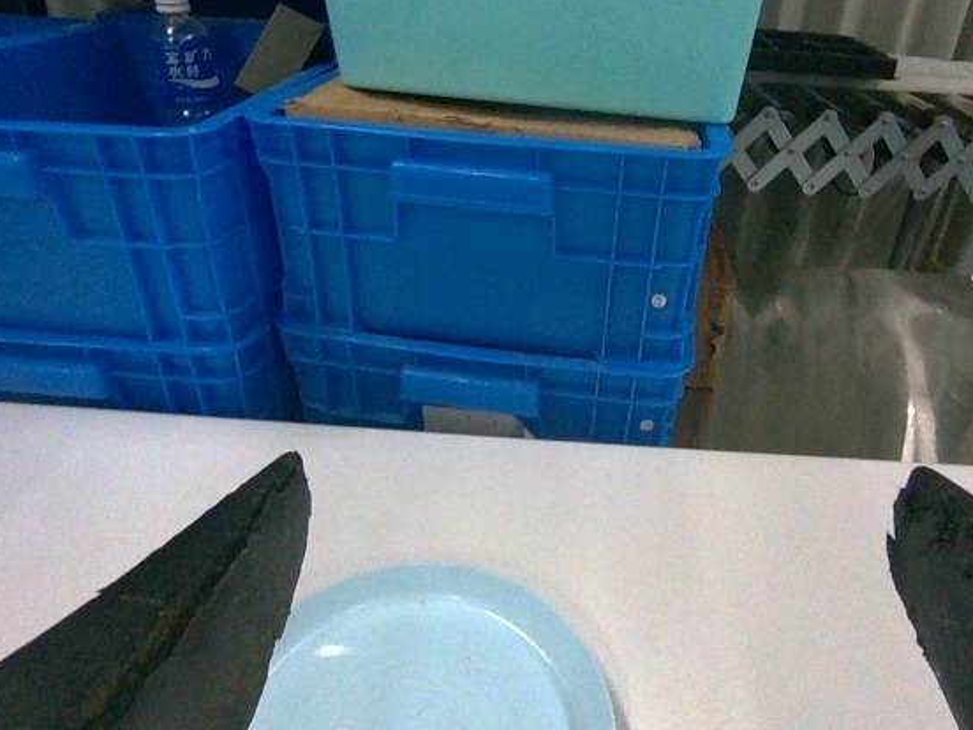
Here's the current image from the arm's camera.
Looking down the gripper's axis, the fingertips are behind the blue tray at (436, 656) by 14.5 centimeters.
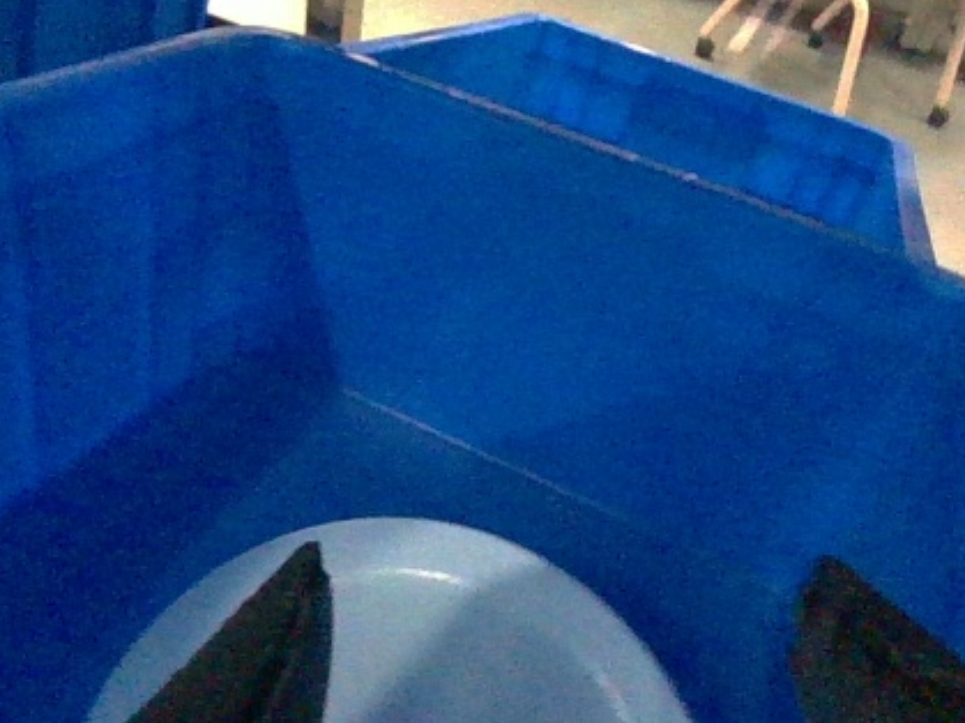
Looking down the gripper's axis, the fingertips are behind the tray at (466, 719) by 14.1 centimeters.
